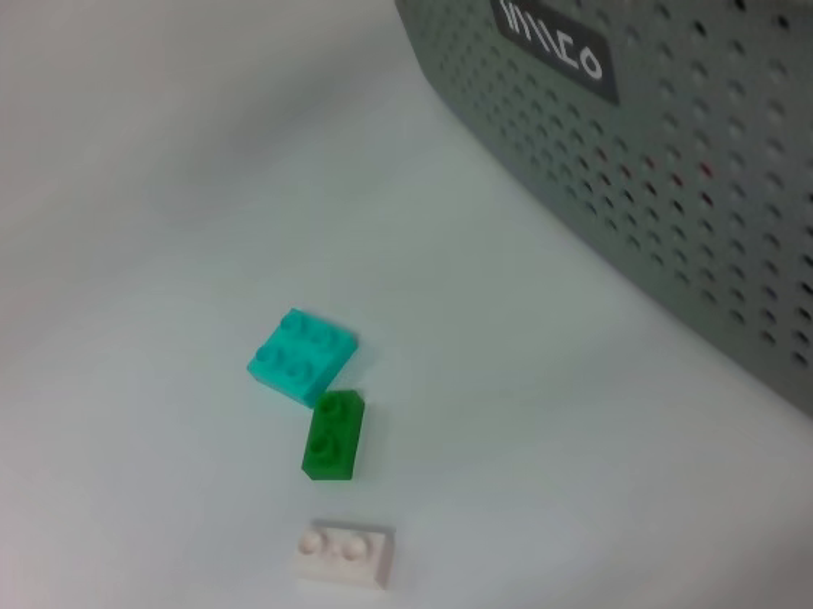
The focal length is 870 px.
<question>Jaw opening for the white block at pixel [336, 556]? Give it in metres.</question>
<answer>0.017 metres</answer>
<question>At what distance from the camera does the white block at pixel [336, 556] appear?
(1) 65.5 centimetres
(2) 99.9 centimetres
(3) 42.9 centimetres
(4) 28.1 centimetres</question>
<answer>4</answer>
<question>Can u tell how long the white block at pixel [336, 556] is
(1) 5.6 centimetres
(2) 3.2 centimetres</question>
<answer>2</answer>
